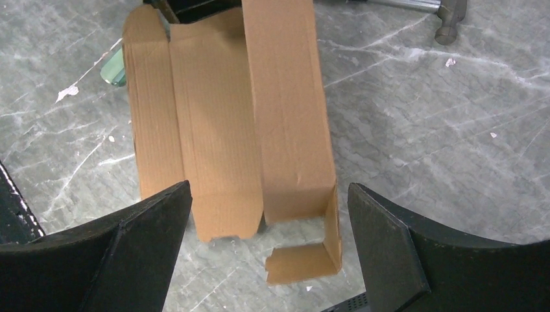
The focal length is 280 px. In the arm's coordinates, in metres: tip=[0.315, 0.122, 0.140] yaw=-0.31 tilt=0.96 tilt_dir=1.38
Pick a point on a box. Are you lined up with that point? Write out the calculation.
Box: at (220, 130)
Going straight down, the gripper lands at: (281, 187)
Gap right in the picture ≈ -0.081 m
Gap up in the picture ≈ 0.055 m
Picture right, in the arm's axes = (cos(yaw), sin(yaw)) = (cos(-0.31), sin(-0.31)) = (0.952, -0.305)
Picture up, in the arm's axes = (-sin(yaw), cos(yaw)) = (0.305, 0.952)
Move = gap right · picture right + gap up · picture up = -0.081 · (0.952, -0.305) + 0.055 · (0.305, 0.952) = (-0.060, 0.077) m
New position = tip + move = (0.315, 0.122) + (-0.060, 0.077) = (0.255, 0.199) m
Distance to move = √((-0.060)² + 0.077²) = 0.098 m
Lined up (within 0.02 m)? 0.098 ≥ 0.02, so no
